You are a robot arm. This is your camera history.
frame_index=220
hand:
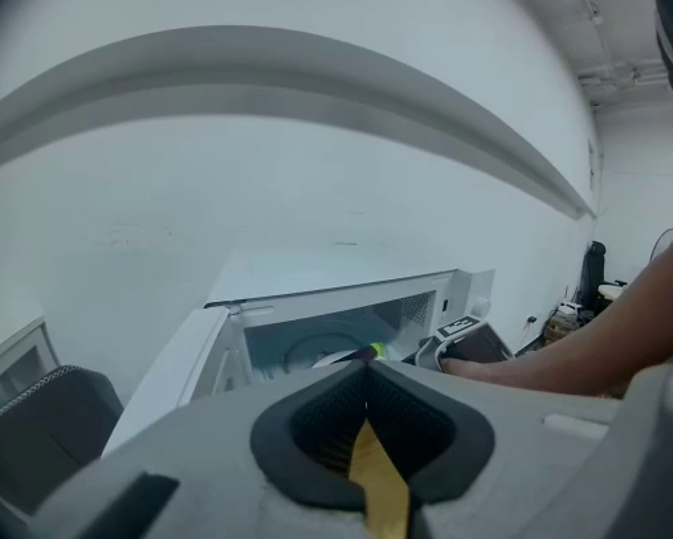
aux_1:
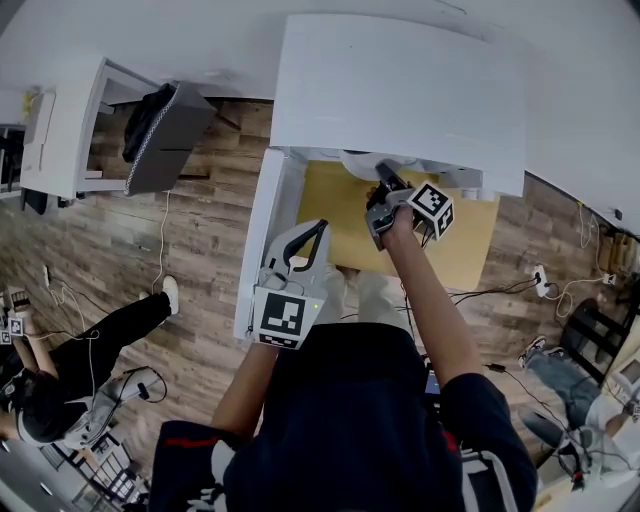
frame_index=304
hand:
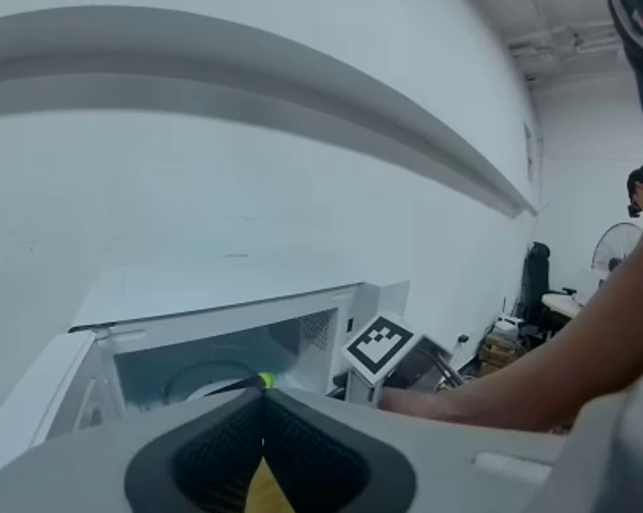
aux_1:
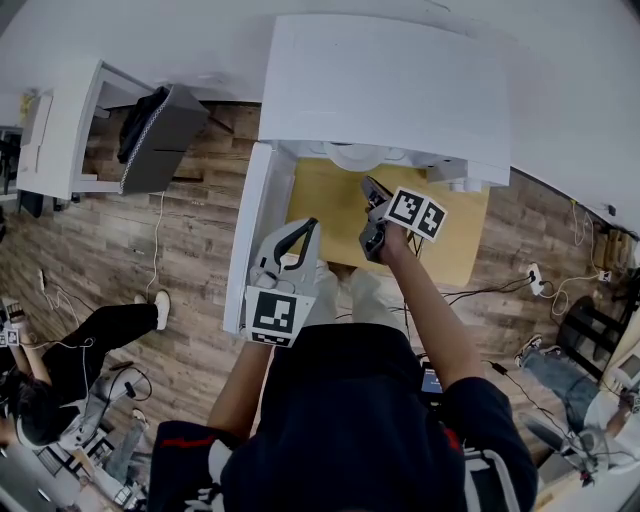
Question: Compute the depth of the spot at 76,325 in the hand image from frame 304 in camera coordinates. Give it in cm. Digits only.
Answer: 11.9

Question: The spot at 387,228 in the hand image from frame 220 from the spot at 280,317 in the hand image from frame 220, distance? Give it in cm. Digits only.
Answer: 52.6

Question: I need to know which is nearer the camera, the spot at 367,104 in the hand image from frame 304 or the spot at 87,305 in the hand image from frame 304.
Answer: spot at 87,305 in the hand image from frame 304

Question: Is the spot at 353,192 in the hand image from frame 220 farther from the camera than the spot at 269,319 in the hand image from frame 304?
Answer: Yep.

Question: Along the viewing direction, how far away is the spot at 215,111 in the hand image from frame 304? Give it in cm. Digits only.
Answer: 50.6

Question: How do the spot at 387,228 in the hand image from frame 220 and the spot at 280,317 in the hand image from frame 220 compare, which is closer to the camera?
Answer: spot at 280,317 in the hand image from frame 220

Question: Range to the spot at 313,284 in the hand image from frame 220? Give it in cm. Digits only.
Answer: 22.7

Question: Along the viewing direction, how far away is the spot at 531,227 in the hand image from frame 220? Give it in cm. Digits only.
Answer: 95.1

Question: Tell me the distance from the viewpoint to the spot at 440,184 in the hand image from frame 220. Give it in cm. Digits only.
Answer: 65.8

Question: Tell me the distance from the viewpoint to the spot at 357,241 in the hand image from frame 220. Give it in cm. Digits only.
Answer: 61.8

